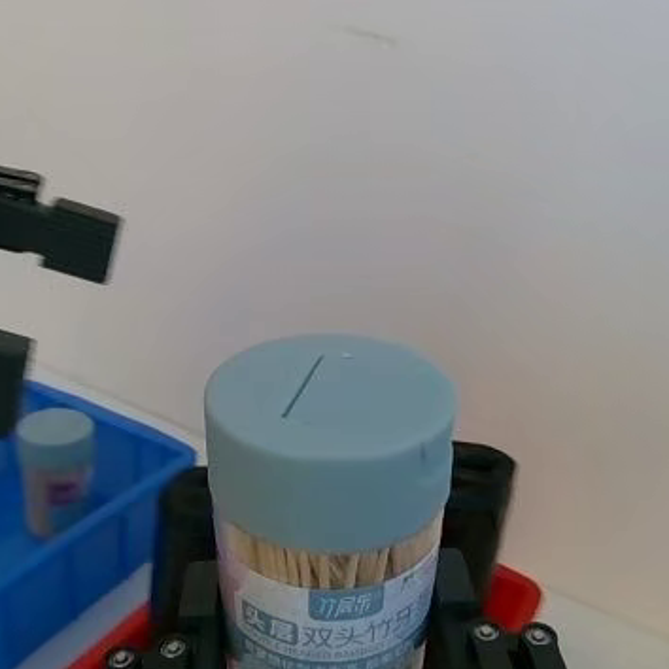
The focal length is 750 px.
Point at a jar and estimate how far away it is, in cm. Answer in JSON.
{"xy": [329, 428], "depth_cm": 11.9}
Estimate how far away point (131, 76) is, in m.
0.587
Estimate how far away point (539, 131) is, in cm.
44.2
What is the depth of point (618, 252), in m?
0.440
